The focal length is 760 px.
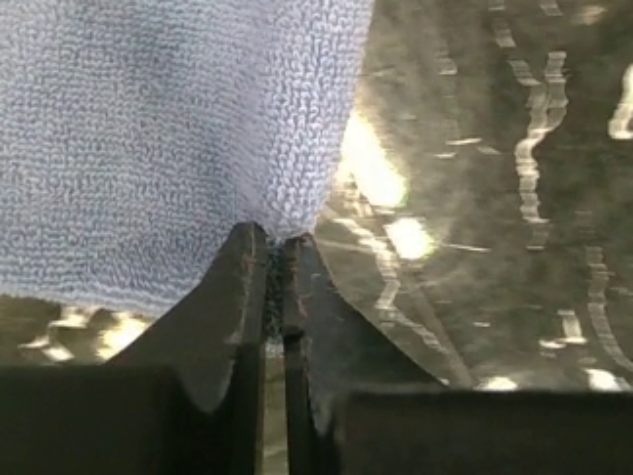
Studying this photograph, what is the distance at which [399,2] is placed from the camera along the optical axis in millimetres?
169

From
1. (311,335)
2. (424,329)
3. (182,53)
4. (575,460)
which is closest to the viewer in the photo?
(575,460)

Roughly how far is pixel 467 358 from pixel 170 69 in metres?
0.114

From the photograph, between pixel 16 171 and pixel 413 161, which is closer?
pixel 16 171

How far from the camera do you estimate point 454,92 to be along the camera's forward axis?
0.587ft

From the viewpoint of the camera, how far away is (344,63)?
5.10 inches

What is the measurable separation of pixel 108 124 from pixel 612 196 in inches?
5.08

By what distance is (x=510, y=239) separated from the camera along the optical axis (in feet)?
0.642

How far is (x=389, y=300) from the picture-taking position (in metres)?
0.194

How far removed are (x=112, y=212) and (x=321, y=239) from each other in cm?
5.8

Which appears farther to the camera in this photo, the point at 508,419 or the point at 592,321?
the point at 592,321

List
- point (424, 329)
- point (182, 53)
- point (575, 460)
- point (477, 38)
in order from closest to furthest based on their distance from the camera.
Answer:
point (575, 460)
point (182, 53)
point (477, 38)
point (424, 329)

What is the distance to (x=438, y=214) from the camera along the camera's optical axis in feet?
0.620

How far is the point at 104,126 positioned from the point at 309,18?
43 millimetres

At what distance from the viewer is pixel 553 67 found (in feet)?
0.597

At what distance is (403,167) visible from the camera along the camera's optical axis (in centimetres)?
18.3

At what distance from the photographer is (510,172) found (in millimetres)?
189

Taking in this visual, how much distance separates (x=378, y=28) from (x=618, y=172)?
7.5cm

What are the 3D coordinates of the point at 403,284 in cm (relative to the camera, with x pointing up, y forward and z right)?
(-1.1, 19.3, 2.2)

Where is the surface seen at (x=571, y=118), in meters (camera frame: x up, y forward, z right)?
(0.030, 0.188, 0.063)

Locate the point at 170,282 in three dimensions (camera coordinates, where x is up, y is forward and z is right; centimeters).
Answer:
(-0.8, 14.5, -2.8)

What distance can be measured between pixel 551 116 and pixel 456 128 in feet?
0.081

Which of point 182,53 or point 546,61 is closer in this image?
point 182,53
